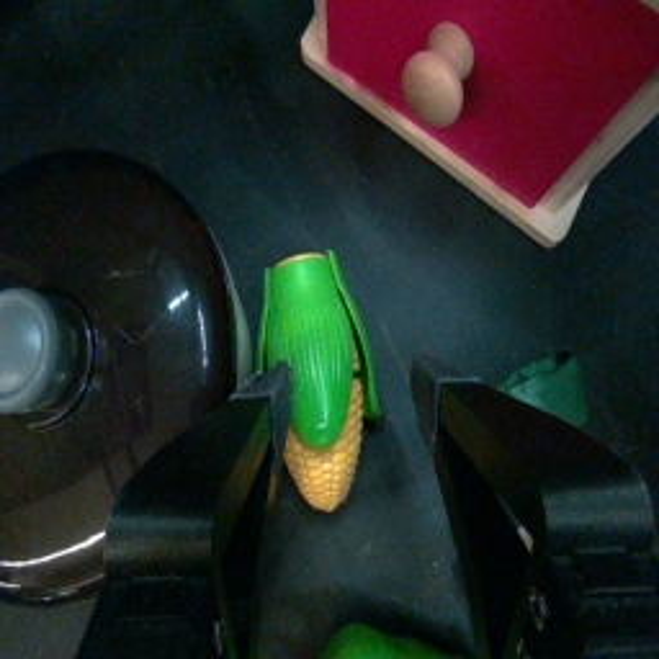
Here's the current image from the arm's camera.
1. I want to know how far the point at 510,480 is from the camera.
around 8.2cm
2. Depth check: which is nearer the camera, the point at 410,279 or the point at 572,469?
the point at 572,469
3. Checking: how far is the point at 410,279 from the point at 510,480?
around 11.0cm
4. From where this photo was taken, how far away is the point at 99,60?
around 21.0cm
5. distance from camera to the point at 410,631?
around 15.9cm
